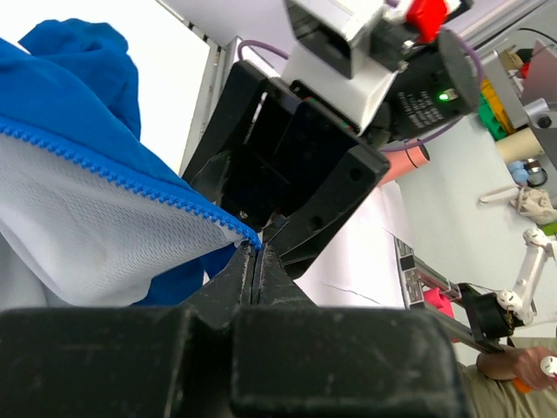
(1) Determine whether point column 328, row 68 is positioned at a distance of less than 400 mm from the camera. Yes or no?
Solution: yes
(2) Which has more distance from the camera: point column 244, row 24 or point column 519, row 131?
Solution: point column 519, row 131
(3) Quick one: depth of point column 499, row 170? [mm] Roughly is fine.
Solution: 2137
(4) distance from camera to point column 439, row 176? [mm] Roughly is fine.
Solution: 2394
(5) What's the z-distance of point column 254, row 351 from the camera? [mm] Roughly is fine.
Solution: 33
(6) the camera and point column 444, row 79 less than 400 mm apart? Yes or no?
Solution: yes
